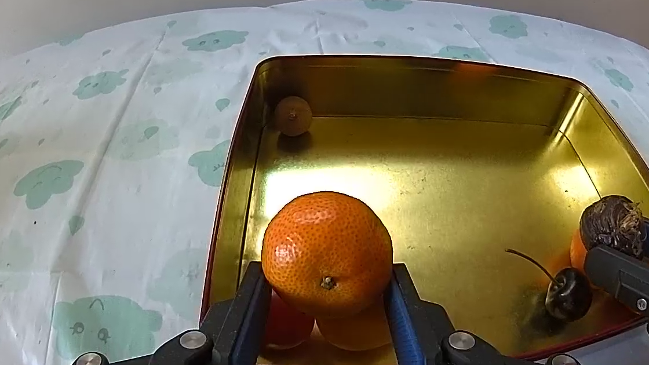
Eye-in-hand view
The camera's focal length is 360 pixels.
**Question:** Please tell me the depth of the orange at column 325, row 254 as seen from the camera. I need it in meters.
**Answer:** The camera is 0.098m from the orange at column 325, row 254.

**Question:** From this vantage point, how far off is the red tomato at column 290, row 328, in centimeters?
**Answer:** 12.6cm from the camera.

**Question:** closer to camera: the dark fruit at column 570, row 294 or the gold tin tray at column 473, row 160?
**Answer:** That would be the dark fruit.

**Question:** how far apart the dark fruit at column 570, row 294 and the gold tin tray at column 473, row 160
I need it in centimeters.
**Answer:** Somewhere around 11.0cm.

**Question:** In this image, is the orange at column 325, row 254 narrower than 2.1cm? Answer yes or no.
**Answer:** No

